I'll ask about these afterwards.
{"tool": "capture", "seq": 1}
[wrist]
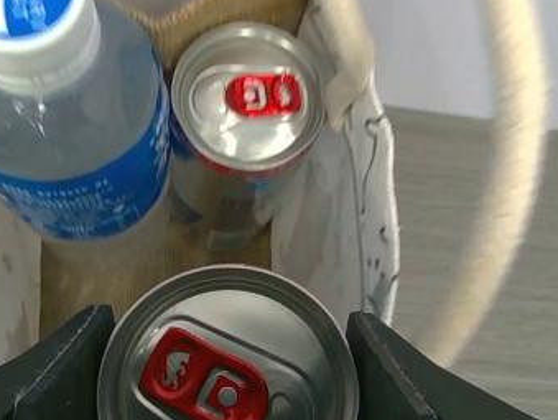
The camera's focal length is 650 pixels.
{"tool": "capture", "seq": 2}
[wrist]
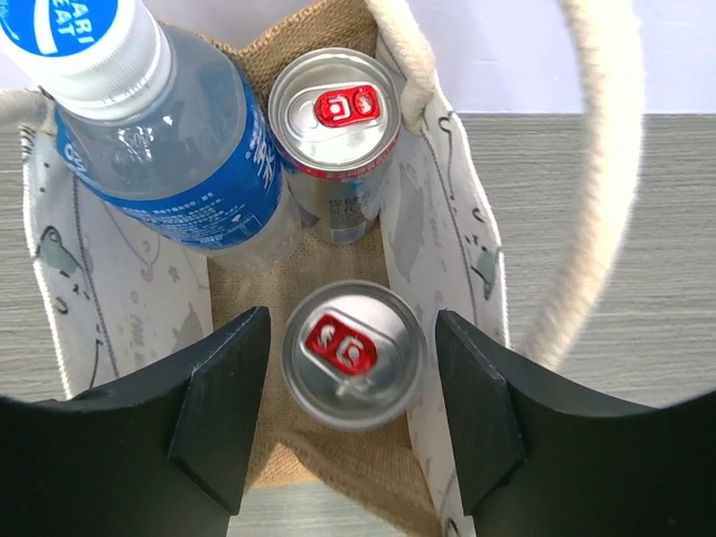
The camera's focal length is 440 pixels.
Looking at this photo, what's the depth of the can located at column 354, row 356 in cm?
15
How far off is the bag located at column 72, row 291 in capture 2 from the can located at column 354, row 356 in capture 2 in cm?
10
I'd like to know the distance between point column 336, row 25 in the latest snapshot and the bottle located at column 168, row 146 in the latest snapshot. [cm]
8
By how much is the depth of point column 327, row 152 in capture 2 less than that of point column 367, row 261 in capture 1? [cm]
3
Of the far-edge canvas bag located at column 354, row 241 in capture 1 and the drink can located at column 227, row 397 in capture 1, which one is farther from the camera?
far-edge canvas bag
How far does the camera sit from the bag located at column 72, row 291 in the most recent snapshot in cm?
14
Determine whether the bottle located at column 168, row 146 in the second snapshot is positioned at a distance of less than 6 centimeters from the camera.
Nope.
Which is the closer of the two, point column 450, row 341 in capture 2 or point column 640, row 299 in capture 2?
point column 450, row 341 in capture 2
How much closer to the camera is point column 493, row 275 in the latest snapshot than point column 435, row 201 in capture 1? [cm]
23
